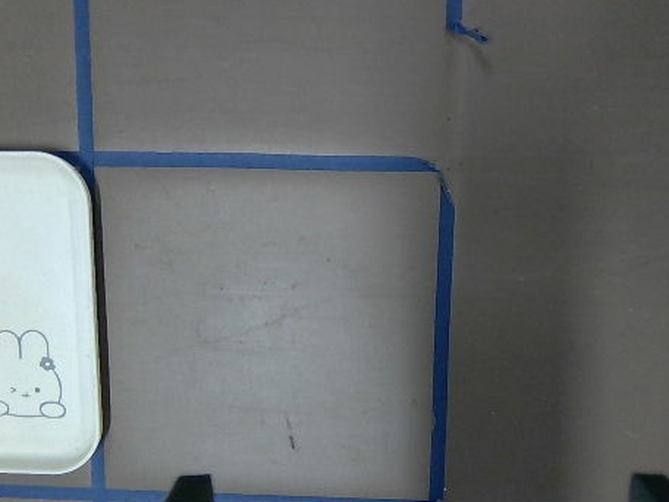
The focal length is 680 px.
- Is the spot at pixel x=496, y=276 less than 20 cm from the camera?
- No
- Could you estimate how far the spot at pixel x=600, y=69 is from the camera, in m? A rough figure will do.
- About 0.42 m
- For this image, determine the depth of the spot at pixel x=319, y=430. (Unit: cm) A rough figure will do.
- About 47 cm
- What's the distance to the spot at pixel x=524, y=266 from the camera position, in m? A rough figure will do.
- About 0.44 m
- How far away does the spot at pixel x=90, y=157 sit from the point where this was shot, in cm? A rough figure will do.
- About 46 cm
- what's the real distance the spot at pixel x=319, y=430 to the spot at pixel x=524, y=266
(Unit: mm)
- About 180 mm
